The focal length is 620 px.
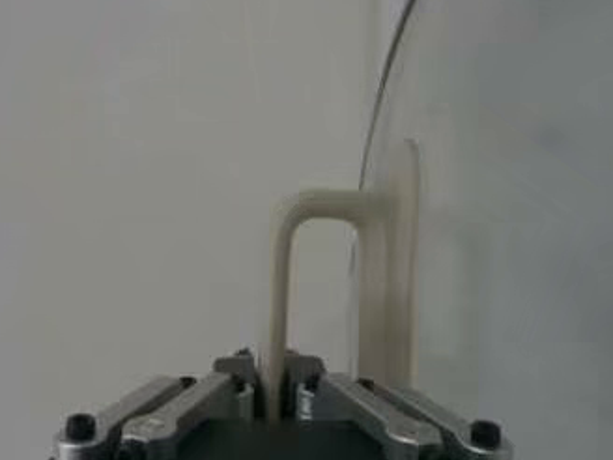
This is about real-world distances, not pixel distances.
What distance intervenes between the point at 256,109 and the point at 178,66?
0.08 metres

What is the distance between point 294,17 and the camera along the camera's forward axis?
0.53 meters

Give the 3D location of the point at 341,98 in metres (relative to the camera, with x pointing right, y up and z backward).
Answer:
(0.029, 0.116, -0.544)

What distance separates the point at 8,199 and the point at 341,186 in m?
0.30

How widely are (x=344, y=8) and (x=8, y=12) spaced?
0.970 feet

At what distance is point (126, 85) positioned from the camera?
524mm

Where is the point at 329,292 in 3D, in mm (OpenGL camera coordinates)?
(19, -56, -558)

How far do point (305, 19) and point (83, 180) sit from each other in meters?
0.24

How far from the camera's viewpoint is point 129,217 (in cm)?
53.5

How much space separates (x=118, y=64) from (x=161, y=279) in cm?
19.4

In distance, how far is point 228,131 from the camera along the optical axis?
53.7cm

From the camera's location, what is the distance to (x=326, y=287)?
0.56 metres

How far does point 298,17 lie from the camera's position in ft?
1.75

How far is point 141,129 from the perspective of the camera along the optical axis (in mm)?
529

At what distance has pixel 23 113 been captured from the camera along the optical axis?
51.7 cm

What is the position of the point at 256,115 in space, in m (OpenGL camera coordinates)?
(-0.045, 0.101, -0.538)

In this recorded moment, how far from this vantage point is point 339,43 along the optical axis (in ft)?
1.77

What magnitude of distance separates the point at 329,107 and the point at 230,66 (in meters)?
0.09
